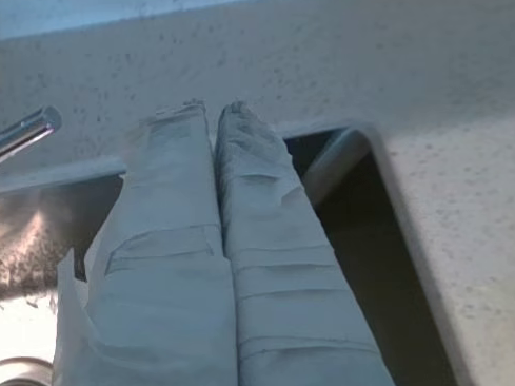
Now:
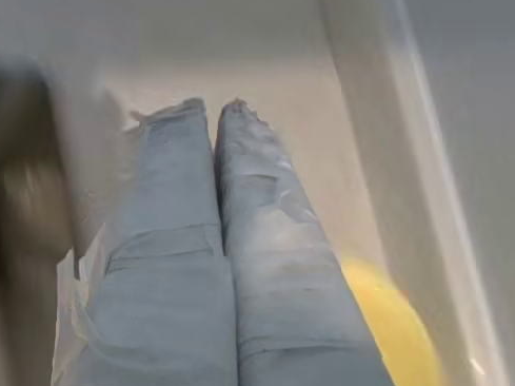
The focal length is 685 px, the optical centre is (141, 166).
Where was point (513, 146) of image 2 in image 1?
out of view
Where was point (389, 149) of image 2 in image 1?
out of view
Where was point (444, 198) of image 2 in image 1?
out of view
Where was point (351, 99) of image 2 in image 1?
out of view
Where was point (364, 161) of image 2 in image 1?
out of view
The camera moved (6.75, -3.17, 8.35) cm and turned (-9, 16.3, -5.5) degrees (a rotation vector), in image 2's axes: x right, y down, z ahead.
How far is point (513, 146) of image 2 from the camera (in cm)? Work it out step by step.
Match in image 1: out of view, so can't triangulate
Estimated depth: about 35.6 cm
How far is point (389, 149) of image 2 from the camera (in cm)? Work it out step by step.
Match in image 1: out of view, so can't triangulate
Estimated depth: about 38.8 cm
